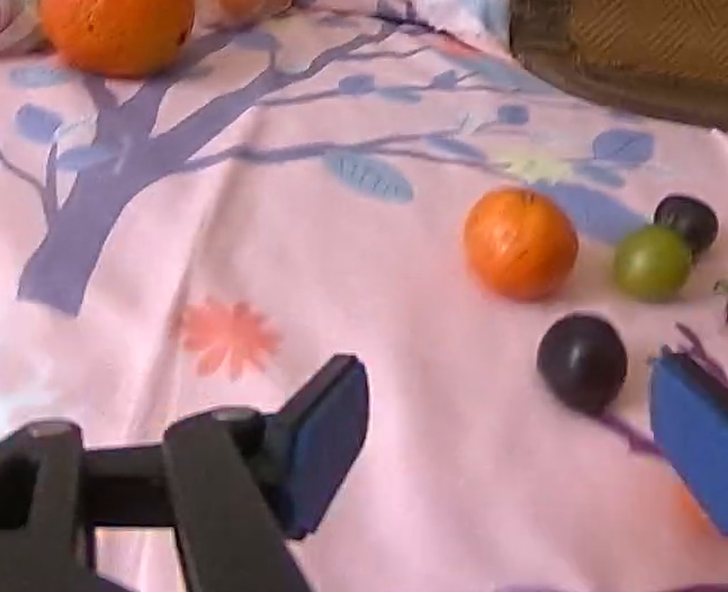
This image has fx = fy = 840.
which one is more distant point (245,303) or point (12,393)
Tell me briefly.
That would be point (245,303).

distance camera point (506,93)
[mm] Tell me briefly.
I'd say 423 millimeters.

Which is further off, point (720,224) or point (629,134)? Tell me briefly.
Looks like point (629,134).

